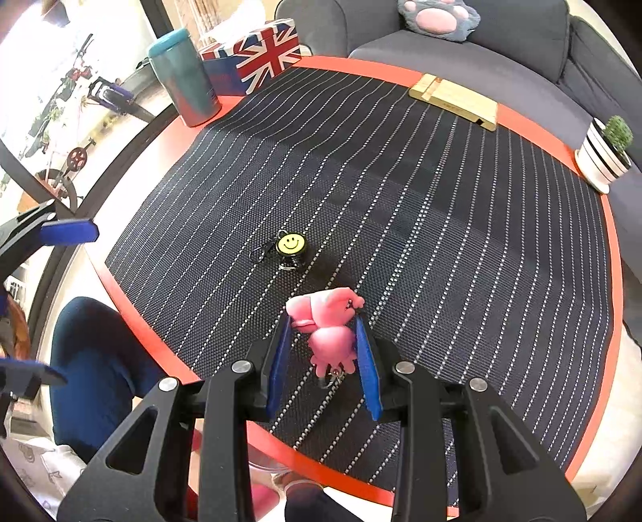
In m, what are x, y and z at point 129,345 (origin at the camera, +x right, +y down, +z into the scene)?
(-0.283, 0.126, 0.268)

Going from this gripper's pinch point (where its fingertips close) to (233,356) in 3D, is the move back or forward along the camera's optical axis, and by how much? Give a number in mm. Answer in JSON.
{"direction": "forward", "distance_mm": 38}

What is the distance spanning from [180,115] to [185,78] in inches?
2.74

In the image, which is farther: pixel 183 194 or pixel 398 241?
pixel 183 194

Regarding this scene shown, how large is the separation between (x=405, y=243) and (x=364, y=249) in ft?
0.109

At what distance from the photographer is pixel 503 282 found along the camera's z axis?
16.3 cm

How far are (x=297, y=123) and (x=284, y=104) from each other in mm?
58

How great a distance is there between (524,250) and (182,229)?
333mm

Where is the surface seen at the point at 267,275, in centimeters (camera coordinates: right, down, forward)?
(-4.2, 1.2, 19.1)

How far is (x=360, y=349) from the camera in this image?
0.331 ft

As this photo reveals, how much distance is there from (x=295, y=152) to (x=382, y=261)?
14.2cm

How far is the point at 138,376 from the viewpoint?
0.871 feet

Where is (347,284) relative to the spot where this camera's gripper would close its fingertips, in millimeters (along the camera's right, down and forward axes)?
(19, -19, 52)

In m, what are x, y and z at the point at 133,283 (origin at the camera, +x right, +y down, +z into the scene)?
(-0.197, 0.024, 0.205)

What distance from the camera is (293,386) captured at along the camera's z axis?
15.5cm

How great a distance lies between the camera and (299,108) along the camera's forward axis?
0.912 ft

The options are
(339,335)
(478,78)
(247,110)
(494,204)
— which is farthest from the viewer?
(478,78)

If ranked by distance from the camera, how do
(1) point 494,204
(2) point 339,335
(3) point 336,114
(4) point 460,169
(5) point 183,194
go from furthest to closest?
(3) point 336,114 > (5) point 183,194 > (4) point 460,169 > (1) point 494,204 > (2) point 339,335

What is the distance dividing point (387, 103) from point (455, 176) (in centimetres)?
14.2

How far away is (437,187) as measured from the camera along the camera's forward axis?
20.4 cm

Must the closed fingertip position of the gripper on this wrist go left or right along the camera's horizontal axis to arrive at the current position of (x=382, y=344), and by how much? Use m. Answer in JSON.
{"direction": "right", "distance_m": 0.024}

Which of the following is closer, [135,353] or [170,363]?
[170,363]

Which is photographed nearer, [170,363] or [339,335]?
[339,335]

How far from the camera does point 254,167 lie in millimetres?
239

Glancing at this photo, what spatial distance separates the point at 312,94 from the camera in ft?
0.952

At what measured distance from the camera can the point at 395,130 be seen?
0.799 ft

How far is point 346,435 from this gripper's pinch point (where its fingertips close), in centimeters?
8.4
